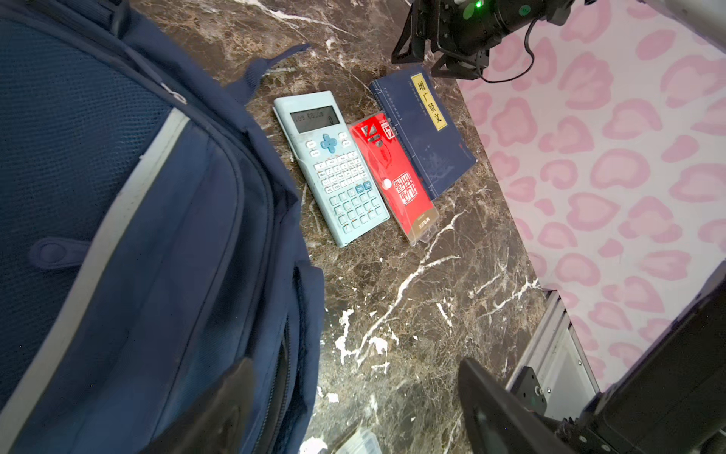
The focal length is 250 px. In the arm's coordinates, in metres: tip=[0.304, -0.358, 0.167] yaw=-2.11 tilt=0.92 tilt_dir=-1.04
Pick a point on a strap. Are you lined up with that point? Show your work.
Strap: pixel (243, 89)
Where the gripper would land if it went straight down: (280, 349)
Error right in the picture ~ -0.036 m
Error up in the picture ~ 0.228 m
Picture right, in the arm's axes = (cos(yaw), sin(yaw)) = (cos(-2.11), sin(-2.11)) = (-0.513, -0.858)
Picture up, in the arm's axes = (-sin(yaw), cos(yaw)) = (0.858, -0.513)
Move = error right * picture right + error up * picture up = -0.036 * (-0.513, -0.858) + 0.228 * (0.858, -0.513) = (0.214, -0.086) m
Target = tip + move = (0.304, -0.358) + (0.214, -0.086) = (0.518, -0.444) m
Length of the move = sqrt(0.214**2 + (-0.086)**2) = 0.231 m
Lined up (within 0.02 m)? 0.231 >= 0.02, so no
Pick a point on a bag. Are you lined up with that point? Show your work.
Bag: pixel (162, 342)
Where the gripper would land if it went straight down: (280, 349)
Error right in the picture ~ -0.062 m
Error up in the picture ~ 0.006 m
Picture right, in the arm's axes = (cos(yaw), sin(yaw)) = (cos(-2.11), sin(-2.11)) = (-0.513, -0.858)
Picture up, in the arm's axes = (-sin(yaw), cos(yaw)) = (0.858, -0.513)
Move = error right * picture right + error up * picture up = -0.062 * (-0.513, -0.858) + 0.006 * (0.858, -0.513) = (0.037, 0.050) m
Target = tip + move = (0.304, -0.358) + (0.037, 0.050) = (0.341, -0.308) m
Length of the move = sqrt(0.037**2 + 0.050**2) = 0.062 m
Lined up (within 0.02 m)? 0.062 >= 0.02, so no
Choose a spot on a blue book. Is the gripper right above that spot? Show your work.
Blue book: pixel (442, 158)
Where the gripper would land if it went straight down: (280, 349)
Error right in the picture ~ 0.263 m
Error up in the picture ~ 0.242 m
Picture right, in the arm's axes = (cos(yaw), sin(yaw)) = (cos(-2.11), sin(-2.11)) = (-0.513, -0.858)
Picture up, in the arm's axes = (-sin(yaw), cos(yaw)) = (0.858, -0.513)
Move = error right * picture right + error up * picture up = 0.263 * (-0.513, -0.858) + 0.242 * (0.858, -0.513) = (0.073, -0.350) m
Target = tip + move = (0.304, -0.358) + (0.073, -0.350) = (0.377, -0.708) m
Length of the move = sqrt(0.073**2 + (-0.350)**2) = 0.358 m
Lined up (within 0.02 m)? 0.358 >= 0.02, so no
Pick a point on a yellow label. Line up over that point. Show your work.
Yellow label: pixel (437, 117)
Where the gripper would land if it went straight down: (280, 349)
Error right in the picture ~ 0.257 m
Error up in the picture ~ 0.312 m
Picture right, in the arm's axes = (cos(yaw), sin(yaw)) = (cos(-2.11), sin(-2.11)) = (-0.513, -0.858)
Picture up, in the arm's axes = (-sin(yaw), cos(yaw)) = (0.858, -0.513)
Move = error right * picture right + error up * picture up = 0.257 * (-0.513, -0.858) + 0.312 * (0.858, -0.513) = (0.136, -0.381) m
Target = tip + move = (0.304, -0.358) + (0.136, -0.381) = (0.440, -0.739) m
Length of the move = sqrt(0.136**2 + (-0.381)**2) = 0.405 m
Lined up to begin with (within 0.02 m)? 0.405 >= 0.02, so no
